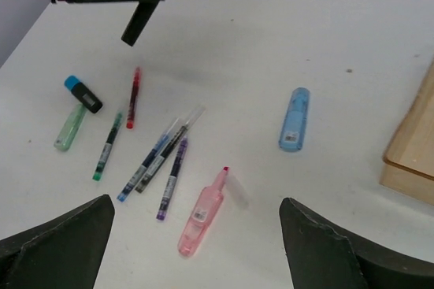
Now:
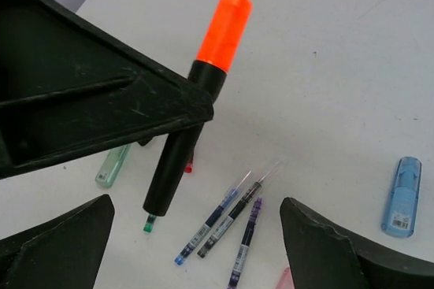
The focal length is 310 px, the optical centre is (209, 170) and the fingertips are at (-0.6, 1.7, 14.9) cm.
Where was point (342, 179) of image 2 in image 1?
[250, 113]
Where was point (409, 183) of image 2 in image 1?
[299, 107]
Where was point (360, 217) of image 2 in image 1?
[263, 141]
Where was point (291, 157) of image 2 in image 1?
[211, 101]
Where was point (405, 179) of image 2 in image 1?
[296, 105]
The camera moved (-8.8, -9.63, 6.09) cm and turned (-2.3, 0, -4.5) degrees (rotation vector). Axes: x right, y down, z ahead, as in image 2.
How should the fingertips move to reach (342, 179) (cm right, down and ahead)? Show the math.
In image 1: (250, 113)
Lens distortion: small
Without the rotation = (250, 113) rotated by (2.3, 0, 4.5) degrees = (255, 103)
Disparity in x = 255 − 342 = -87 px
Pixels from centre = 255 − 209 = 46 px
Depth = (focal length × move right − pixels from centre × move ahead) / disparity = (310 × (-8.8) − 46 × 6.09) / (-87) = (-2728 − 280.14) / (-87) = -3008.14 / (-87) = 34.6 cm
Right of the camera ≈ 15.0 cm
Down from the camera ≈ 0.9 cm
From the fingertips = (right, down, depth) − fingertips = (15.0, 0.9, 34.6) − (-0.6, 1.7, 14.9) = (15.6, -0.8, 19.7) cm
Would the fingertips close on that exact spot? no
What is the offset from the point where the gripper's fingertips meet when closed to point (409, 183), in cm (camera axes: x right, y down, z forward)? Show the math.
In image 1: (299, 107)
Lens distortion: small
Without the rotation = (299, 107) rotated by (2.3, 0, 4.5) degrees = (305, 101)
Disparity in x = 305 − 409 = -104 px
Pixels from centre = 305 − 209 = 96 px
Depth = (focal length × move right − pixels from centre × move ahead) / disparity = (310 × (-8.8) − 96 × 6.09) / (-104) = (-2728 − 584.64) / (-104) = -3312.64 / (-104) = 31.9 cm
Right of the camera ≈ 20.9 cm
Down from the camera ≈ 1.3 cm
From the fingertips = (right, down, depth) − fingertips = (20.9, 1.3, 31.9) − (-0.6, 1.7, 14.9) = (21.5, -0.4, 17.0) cm
Would the fingertips close on that exact spot? no
